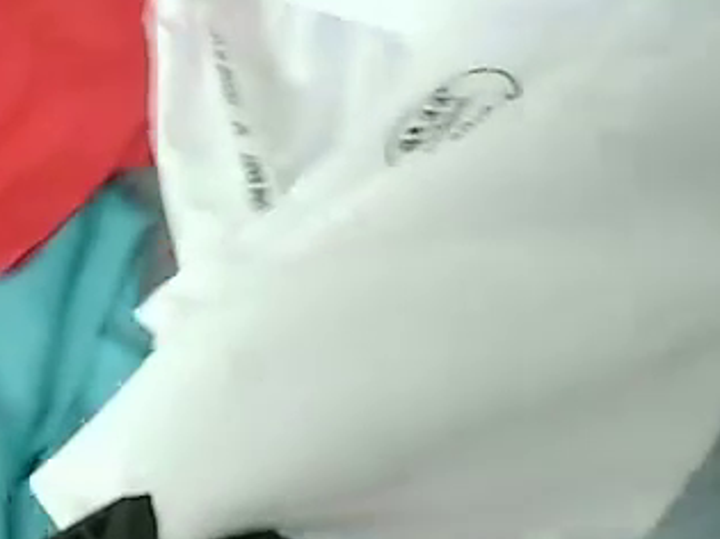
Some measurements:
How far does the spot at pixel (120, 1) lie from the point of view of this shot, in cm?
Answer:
31.4
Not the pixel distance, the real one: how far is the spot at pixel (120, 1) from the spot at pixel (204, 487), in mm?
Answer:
224
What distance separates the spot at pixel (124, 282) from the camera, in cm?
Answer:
30.9
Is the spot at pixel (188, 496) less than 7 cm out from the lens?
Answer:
Nope.
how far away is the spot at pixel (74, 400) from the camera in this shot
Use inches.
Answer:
11.6
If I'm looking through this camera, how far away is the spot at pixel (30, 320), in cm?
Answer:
29.5
